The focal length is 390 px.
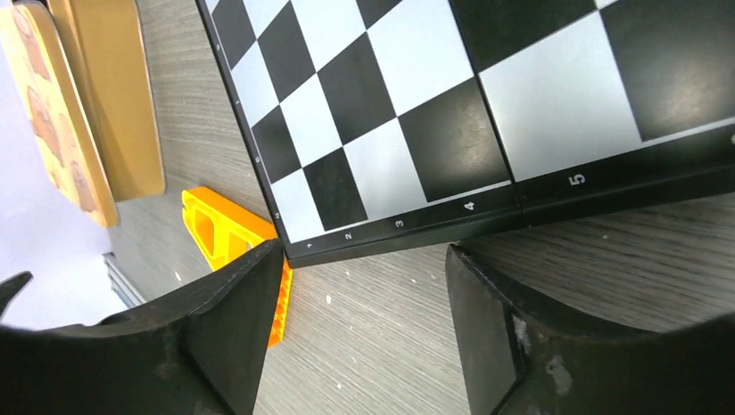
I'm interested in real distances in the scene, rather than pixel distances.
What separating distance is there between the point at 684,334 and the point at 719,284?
80mm

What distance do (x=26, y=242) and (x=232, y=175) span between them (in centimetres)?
60.8

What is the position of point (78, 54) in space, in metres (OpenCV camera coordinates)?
(-0.221, -0.117, 0.292)

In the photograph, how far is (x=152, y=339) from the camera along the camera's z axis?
6.2 centimetres

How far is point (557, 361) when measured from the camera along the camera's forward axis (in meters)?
0.06

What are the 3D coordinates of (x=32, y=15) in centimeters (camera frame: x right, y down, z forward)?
(-23.4, -13.4, 26.9)

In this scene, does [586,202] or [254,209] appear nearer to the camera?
[586,202]

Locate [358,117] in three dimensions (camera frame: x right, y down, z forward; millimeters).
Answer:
(-4, -35, 148)

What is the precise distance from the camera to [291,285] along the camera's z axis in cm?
25.2

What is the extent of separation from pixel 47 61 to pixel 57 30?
2.4 cm

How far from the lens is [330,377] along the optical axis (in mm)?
248

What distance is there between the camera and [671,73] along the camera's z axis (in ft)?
0.27

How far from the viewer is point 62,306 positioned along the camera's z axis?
703mm

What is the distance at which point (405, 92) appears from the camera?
0.424 feet

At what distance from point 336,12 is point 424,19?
0.04m

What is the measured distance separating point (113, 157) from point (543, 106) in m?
0.36

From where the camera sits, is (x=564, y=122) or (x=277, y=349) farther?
(x=277, y=349)

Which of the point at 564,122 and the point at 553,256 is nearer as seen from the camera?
the point at 564,122

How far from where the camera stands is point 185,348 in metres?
0.07

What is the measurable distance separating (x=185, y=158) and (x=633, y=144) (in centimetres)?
31.9

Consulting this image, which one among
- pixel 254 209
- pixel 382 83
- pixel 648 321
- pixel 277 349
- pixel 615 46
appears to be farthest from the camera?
pixel 277 349

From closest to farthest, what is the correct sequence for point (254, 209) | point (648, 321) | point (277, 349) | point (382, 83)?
point (648, 321) < point (382, 83) < point (254, 209) < point (277, 349)

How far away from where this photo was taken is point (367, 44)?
135 millimetres
